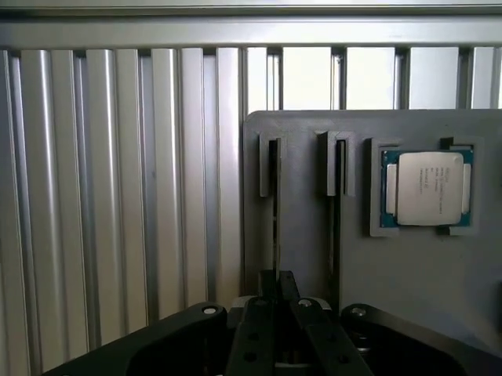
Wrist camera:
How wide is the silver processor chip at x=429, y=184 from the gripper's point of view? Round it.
roughly 4 centimeters
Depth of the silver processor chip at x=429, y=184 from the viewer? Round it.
About 18 centimeters from the camera.
